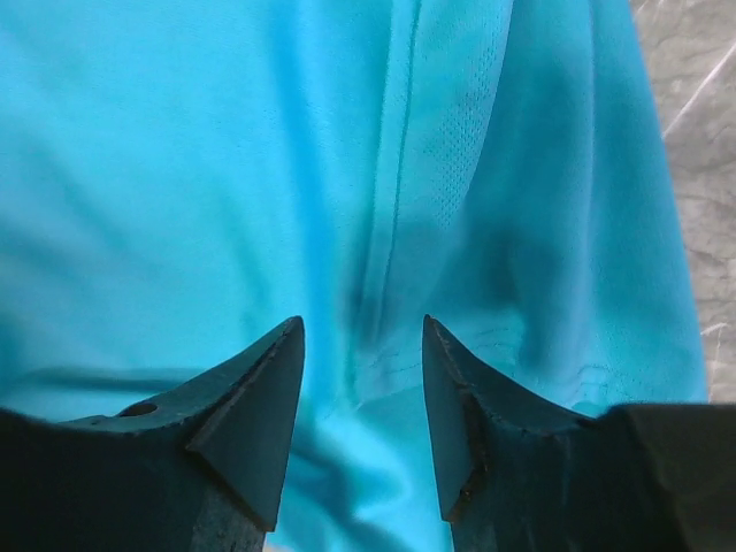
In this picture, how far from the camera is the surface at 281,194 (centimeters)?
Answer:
18.4 cm
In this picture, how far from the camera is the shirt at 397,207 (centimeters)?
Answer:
17.5 cm
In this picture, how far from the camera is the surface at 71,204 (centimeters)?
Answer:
19.0 cm
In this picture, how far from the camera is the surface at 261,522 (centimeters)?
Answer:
9.7 cm
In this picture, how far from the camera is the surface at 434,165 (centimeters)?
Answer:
16.7 cm
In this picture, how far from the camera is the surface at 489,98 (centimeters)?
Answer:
15.6 cm
